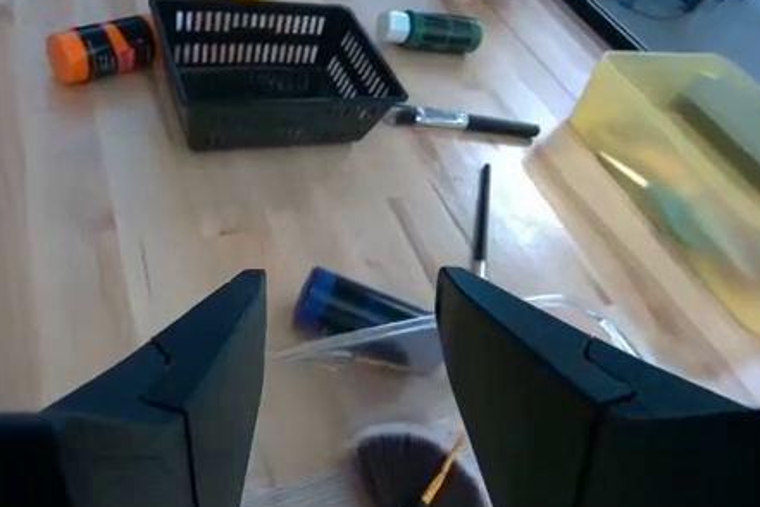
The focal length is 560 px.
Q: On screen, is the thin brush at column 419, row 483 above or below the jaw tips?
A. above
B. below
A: B
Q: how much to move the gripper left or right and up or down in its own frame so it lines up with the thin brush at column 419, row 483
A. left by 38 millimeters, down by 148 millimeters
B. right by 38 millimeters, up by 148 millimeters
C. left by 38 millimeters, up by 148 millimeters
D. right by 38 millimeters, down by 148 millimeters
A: D
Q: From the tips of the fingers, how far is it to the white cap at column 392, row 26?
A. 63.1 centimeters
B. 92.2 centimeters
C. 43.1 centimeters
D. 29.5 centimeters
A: C
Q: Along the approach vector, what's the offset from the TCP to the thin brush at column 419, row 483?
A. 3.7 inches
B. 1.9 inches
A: A
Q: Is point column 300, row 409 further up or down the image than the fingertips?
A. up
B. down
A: B
